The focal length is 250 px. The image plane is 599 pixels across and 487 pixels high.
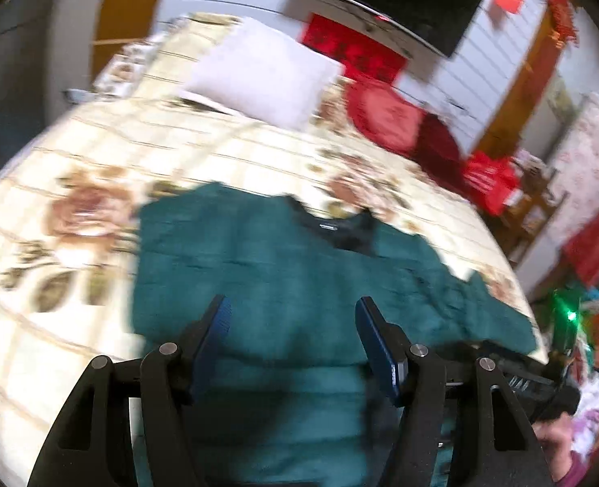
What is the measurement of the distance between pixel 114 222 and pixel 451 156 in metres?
1.42

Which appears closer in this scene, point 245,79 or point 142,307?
point 142,307

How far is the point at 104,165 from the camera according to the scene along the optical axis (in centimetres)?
31.7

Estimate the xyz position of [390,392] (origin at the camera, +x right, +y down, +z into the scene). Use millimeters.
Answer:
(30, 49, 68)

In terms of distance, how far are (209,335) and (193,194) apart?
0.26 m

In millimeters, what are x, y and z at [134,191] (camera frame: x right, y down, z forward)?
(-250, -79, 314)

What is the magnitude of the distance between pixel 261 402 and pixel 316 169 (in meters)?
0.49

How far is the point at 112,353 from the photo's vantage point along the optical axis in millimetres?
176

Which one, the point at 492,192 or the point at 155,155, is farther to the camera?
the point at 492,192

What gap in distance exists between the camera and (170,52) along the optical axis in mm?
540

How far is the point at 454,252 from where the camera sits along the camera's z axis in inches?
22.76

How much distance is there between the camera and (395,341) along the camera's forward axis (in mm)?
83

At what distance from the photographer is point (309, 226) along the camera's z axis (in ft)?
1.15

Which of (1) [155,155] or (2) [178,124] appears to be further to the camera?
(2) [178,124]

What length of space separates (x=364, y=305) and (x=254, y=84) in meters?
0.69

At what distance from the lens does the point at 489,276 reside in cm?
58.9

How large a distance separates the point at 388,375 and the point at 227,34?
96.0 centimetres

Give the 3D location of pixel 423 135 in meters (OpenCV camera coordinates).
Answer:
(0.594, -0.514, 1.006)

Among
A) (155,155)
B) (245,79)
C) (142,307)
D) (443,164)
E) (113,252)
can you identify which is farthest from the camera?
(443,164)

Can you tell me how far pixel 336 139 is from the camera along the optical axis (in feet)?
2.76

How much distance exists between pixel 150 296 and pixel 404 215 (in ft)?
1.87

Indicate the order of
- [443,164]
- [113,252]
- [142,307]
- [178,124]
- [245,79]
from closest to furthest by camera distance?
[142,307]
[113,252]
[178,124]
[245,79]
[443,164]

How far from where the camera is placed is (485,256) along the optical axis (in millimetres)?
675
